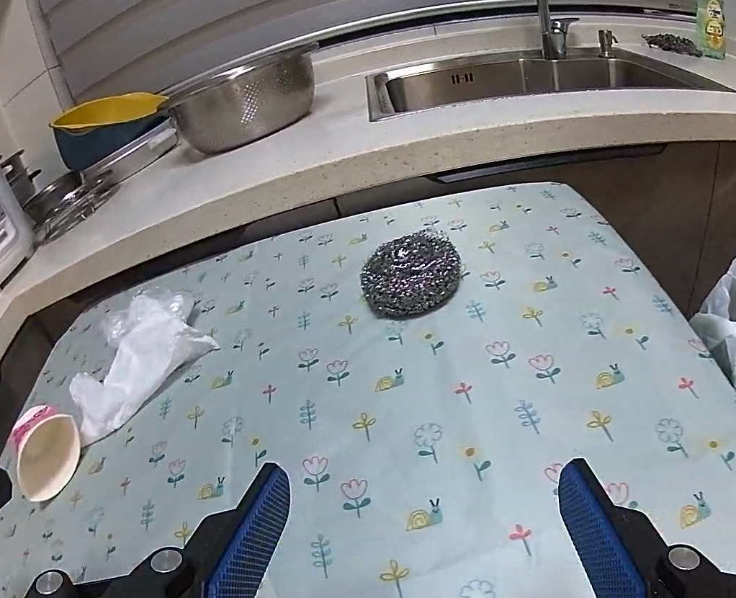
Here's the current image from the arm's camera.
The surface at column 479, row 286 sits 33 centimeters from the camera.
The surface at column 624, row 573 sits 6 centimeters from the camera.
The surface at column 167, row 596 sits 6 centimeters from the camera.
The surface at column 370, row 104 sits 62 centimeters from the camera.
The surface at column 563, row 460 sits 20 centimeters from the camera.
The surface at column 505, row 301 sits 31 centimeters from the camera.
